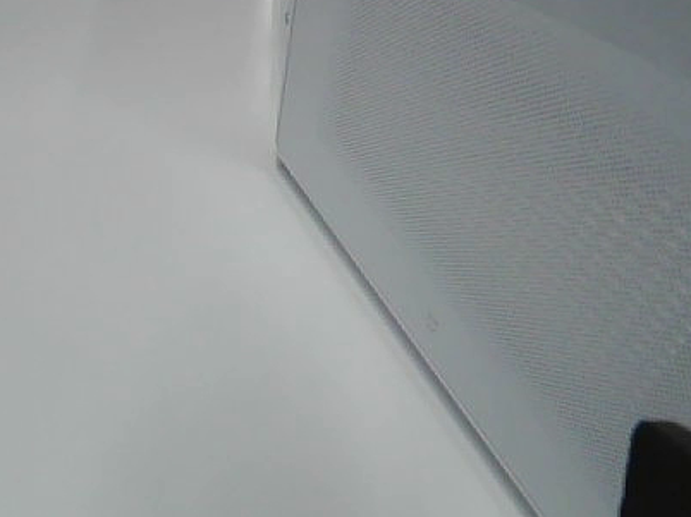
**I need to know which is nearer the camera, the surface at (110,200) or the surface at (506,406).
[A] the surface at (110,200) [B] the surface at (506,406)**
B

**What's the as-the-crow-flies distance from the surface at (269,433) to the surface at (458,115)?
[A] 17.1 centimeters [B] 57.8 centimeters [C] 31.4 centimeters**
A

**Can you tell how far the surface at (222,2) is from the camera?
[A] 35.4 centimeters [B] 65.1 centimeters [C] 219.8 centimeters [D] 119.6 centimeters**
B

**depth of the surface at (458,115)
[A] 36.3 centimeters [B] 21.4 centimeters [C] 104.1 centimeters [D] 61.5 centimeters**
A

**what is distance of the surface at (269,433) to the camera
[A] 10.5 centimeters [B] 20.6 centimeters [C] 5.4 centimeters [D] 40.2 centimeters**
D

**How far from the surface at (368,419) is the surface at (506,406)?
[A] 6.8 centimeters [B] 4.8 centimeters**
A

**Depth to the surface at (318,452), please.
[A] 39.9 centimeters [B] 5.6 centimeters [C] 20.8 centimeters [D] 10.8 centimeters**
A

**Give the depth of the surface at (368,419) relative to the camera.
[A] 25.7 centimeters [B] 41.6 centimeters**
B

